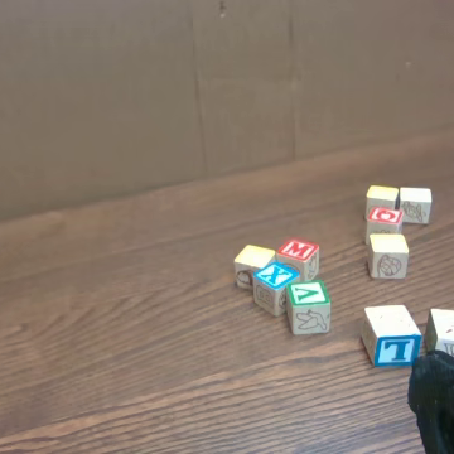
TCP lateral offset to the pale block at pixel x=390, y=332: 13.6 cm to the right
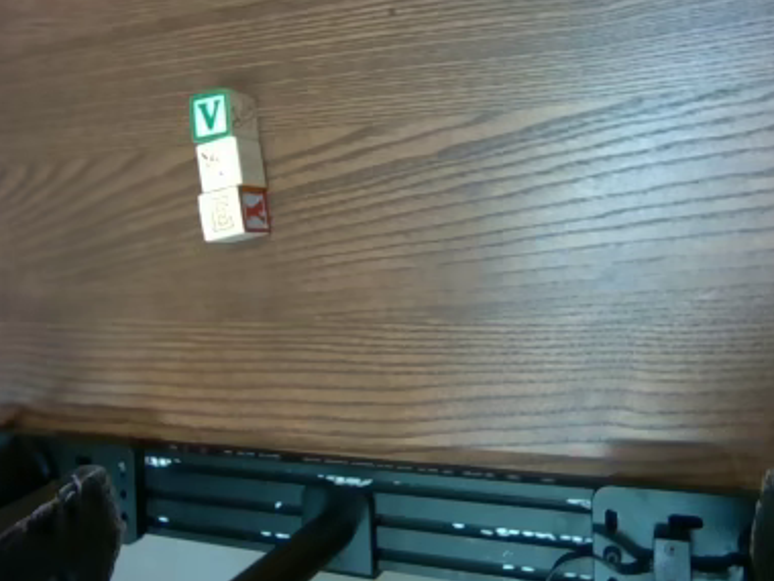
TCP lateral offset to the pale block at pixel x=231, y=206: 12.6 cm to the left
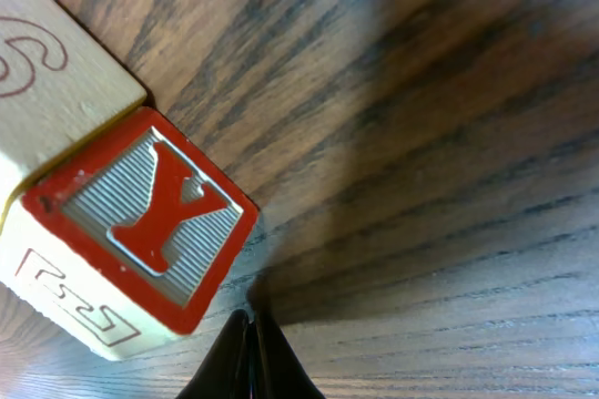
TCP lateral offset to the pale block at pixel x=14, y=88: 3.2 cm to the left
